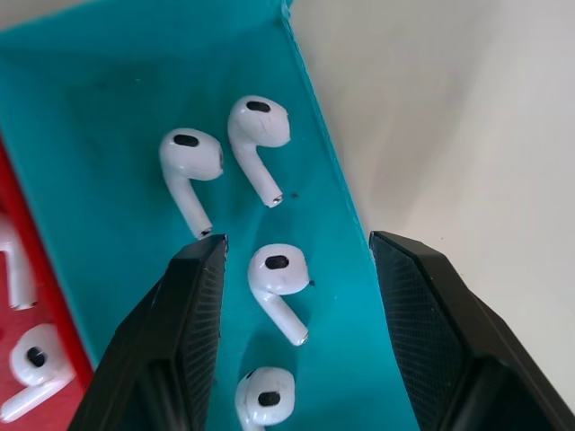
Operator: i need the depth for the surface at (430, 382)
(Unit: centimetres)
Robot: 6.8 centimetres
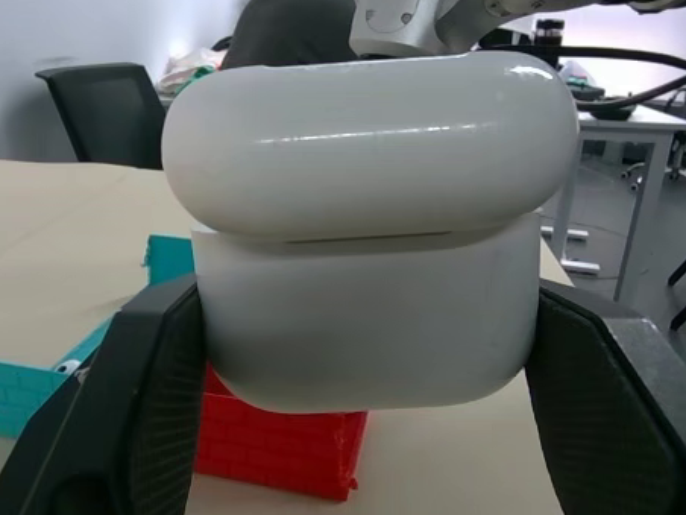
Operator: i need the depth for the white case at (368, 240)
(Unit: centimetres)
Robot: 8.2 centimetres
